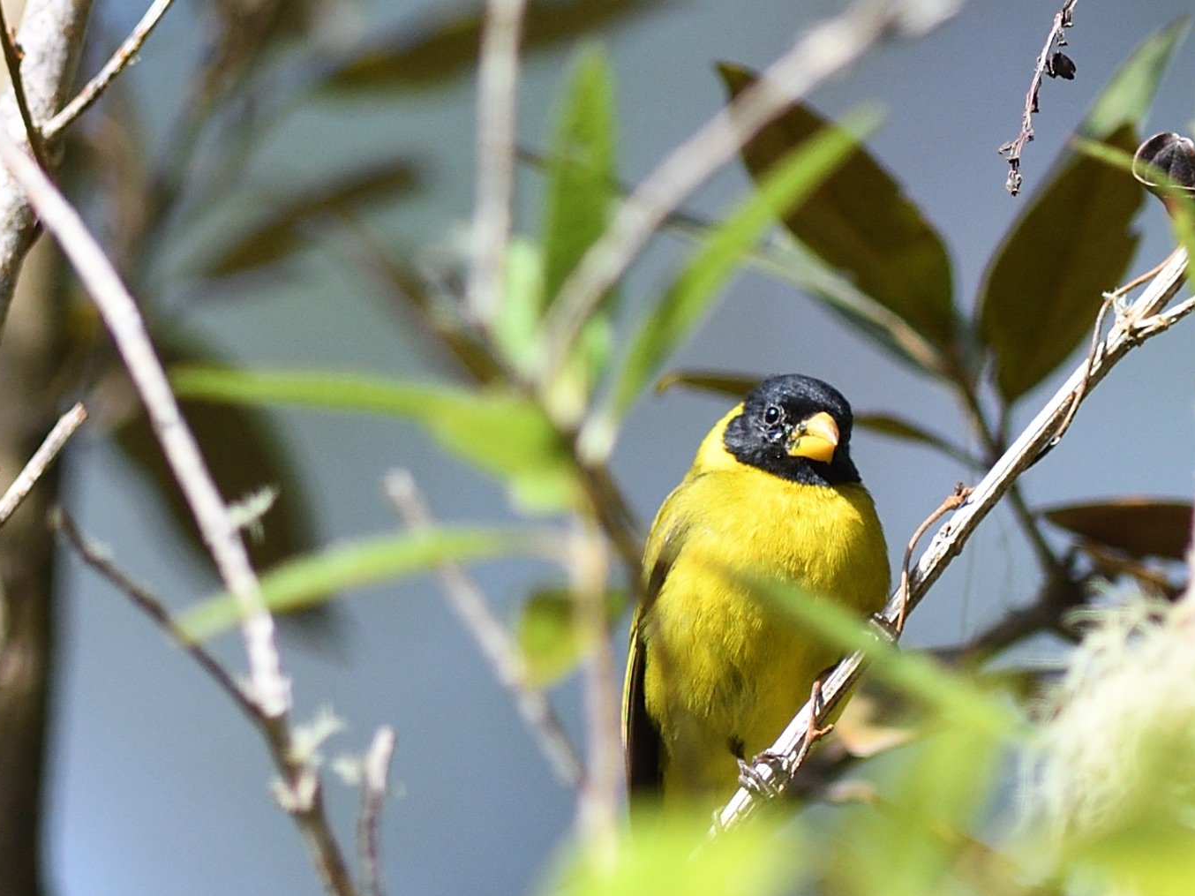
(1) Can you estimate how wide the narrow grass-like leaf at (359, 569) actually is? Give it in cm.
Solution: 0.8
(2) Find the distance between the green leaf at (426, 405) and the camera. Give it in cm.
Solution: 46.9
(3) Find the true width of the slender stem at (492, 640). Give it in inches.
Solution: 0.2
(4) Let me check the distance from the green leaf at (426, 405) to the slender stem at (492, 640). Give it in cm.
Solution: 5.2
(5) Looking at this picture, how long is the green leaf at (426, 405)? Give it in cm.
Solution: 6.8
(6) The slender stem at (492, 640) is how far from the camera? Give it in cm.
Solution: 50.3
